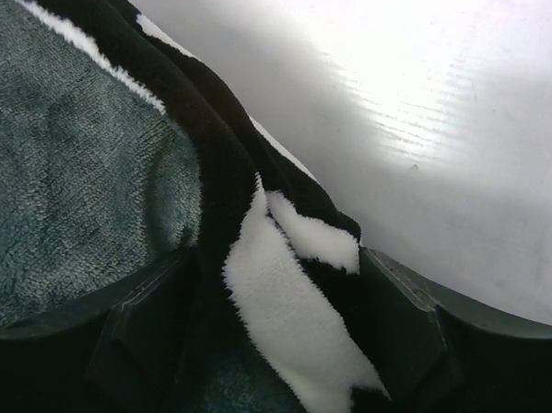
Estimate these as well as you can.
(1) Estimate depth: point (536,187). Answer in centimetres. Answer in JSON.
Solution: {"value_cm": 19.2}
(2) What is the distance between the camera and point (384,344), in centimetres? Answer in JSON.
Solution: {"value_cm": 11.9}
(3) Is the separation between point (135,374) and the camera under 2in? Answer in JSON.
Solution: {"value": false}
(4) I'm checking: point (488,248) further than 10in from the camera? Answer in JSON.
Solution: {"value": false}
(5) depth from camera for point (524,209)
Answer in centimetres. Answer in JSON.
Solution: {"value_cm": 19.7}
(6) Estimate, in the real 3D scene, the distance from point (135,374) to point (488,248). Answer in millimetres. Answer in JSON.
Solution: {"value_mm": 199}
